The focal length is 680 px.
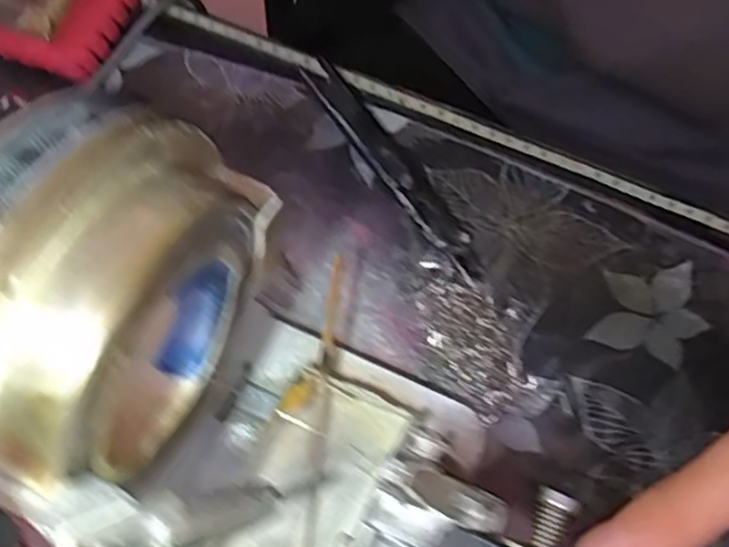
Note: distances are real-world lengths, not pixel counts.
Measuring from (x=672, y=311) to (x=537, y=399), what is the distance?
8.3 centimetres

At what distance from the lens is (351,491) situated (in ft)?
0.97

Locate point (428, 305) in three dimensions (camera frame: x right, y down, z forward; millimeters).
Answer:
(32, 16, 340)

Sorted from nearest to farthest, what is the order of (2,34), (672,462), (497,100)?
(672,462) → (2,34) → (497,100)

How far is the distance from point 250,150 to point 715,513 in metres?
0.27

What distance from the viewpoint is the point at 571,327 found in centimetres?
33.9

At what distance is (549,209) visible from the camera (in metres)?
0.36

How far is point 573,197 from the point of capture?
357 mm

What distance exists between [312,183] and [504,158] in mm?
103

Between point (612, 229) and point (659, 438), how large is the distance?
105 millimetres

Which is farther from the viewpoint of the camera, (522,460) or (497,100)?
(497,100)

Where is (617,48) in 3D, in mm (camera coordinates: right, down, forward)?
(137, -122, 370)

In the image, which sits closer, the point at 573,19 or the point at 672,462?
the point at 672,462

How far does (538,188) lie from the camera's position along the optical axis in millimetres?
359

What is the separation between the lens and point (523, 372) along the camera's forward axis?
0.33m

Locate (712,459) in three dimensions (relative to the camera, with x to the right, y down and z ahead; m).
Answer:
(0.098, 0.053, 0.194)

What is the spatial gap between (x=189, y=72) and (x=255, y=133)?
5.3cm

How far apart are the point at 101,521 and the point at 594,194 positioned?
0.949 feet

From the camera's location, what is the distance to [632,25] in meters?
0.35

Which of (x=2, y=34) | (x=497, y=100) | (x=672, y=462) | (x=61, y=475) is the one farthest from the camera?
(x=497, y=100)

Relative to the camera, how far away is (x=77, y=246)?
14.8 cm

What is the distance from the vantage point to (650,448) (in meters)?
0.32

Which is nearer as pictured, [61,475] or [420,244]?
[61,475]
